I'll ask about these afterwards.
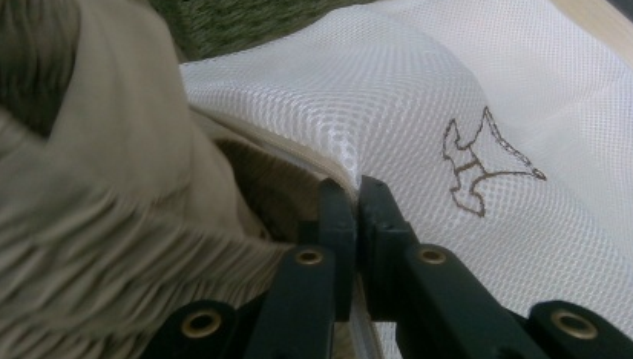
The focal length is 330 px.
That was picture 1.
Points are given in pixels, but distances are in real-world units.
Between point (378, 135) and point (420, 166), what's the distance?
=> 3.1 cm
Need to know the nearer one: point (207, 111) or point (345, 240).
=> Point (345, 240)
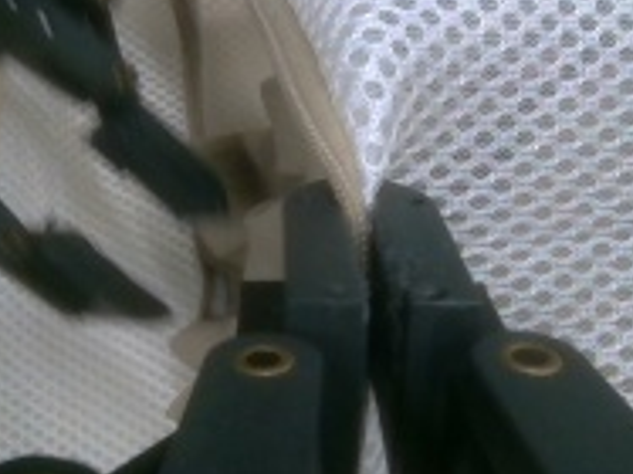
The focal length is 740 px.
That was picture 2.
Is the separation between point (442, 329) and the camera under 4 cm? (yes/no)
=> No
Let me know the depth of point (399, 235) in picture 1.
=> 7.4 cm
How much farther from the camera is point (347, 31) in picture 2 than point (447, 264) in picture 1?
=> 4.8 cm
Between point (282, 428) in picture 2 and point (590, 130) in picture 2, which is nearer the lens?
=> Point (282, 428) in picture 2
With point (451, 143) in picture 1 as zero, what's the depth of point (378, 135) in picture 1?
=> -3.3 cm
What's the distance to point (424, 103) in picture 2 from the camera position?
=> 11.8 cm
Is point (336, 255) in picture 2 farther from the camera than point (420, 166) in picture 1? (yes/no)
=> No
